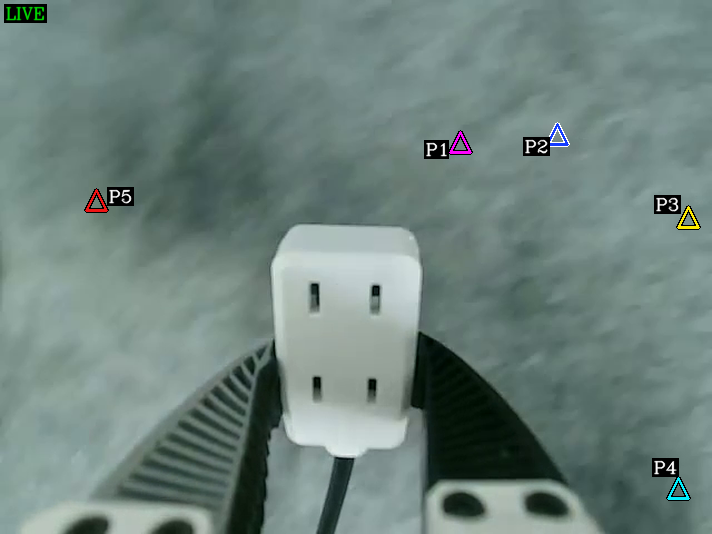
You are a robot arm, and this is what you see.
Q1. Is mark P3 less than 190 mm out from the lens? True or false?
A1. true

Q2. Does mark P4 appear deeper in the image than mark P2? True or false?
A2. true

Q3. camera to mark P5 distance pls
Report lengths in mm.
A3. 137

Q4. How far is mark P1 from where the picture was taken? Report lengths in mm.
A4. 132

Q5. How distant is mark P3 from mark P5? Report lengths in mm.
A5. 163

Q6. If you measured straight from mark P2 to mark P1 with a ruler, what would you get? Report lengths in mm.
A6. 25

